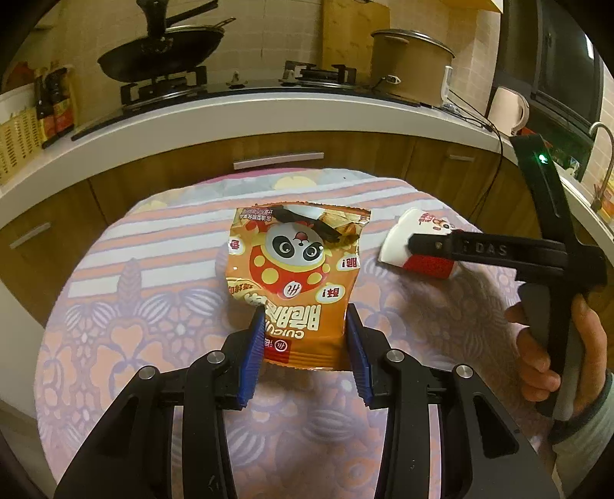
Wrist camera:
| flowered tablecloth (x, y) | (153, 308) |
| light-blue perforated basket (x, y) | No light-blue perforated basket in view. |
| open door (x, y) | Open door not visible. |
| the orange panda snack bag at pixel (294, 261) distance from lens | 13.1 centimeters. |
